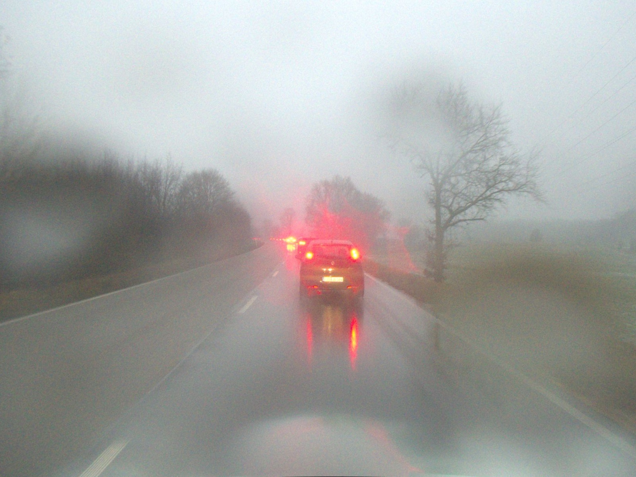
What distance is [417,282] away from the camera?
2076 cm

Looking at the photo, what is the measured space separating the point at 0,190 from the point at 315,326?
116 ft

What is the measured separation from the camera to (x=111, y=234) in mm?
35430

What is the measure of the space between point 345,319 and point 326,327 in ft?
1.68

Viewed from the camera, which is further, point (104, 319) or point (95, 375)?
point (104, 319)

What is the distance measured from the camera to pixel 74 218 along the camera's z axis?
96.1ft

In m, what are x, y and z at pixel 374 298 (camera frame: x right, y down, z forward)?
(1.36, 1.37, 15.43)

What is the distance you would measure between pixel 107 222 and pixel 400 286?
21874 millimetres

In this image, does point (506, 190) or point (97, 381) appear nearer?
point (97, 381)

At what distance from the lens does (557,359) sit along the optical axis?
8099 mm

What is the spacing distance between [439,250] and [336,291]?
1750 cm

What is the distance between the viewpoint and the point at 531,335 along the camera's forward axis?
9722 millimetres

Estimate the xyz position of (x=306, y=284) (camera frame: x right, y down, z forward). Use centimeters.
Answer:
(-27, 107, 1546)

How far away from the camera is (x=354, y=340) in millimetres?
15443

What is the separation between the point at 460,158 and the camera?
96.4 ft

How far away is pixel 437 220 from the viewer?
104 feet

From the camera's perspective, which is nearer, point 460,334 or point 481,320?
point 460,334

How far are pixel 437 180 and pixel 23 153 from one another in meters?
18.3

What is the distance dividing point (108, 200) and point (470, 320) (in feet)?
93.1

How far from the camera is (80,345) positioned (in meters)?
9.01

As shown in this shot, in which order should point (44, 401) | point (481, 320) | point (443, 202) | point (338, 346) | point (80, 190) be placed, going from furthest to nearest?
point (80, 190) → point (443, 202) → point (338, 346) → point (481, 320) → point (44, 401)

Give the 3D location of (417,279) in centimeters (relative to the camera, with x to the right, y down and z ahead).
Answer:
(329, 130, 2105)

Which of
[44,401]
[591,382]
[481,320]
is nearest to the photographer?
[44,401]
